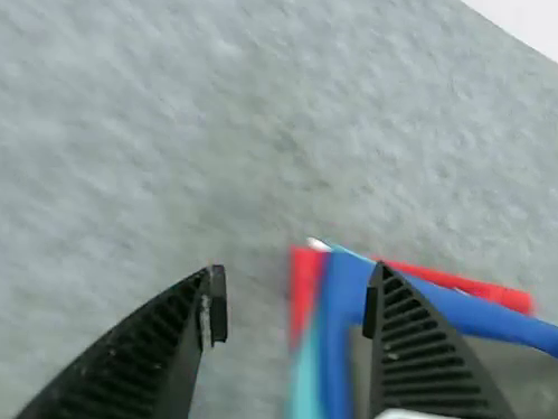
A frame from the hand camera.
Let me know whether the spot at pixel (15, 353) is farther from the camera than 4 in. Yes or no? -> Yes
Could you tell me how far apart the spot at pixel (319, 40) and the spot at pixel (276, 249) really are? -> 5.1 in
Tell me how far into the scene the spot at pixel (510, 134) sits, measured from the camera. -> 15.3 in
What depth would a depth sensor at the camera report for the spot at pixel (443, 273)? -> 12.3 in
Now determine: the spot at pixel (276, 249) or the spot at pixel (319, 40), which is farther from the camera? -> The spot at pixel (319, 40)
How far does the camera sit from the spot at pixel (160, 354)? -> 3.8 in
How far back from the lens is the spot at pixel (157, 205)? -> 9.2 in
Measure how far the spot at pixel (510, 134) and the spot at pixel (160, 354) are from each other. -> 14.2 in
